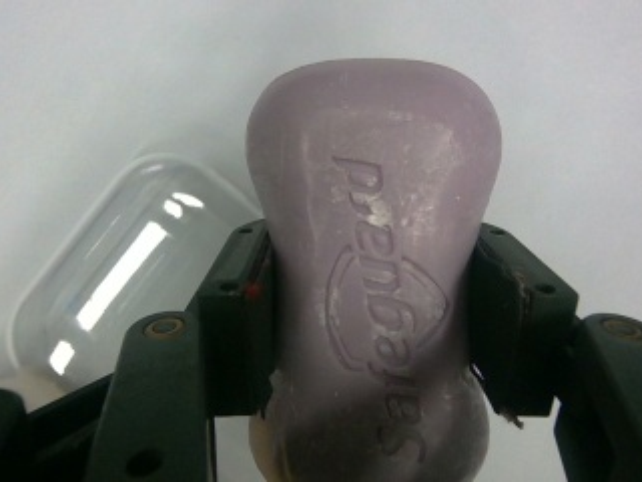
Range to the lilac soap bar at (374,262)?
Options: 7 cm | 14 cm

7 cm

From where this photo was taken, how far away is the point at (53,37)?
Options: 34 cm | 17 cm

17 cm

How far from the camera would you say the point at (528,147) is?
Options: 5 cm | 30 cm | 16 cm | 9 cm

16 cm

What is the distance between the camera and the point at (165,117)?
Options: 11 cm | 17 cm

17 cm

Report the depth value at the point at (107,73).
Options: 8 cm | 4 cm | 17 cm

17 cm

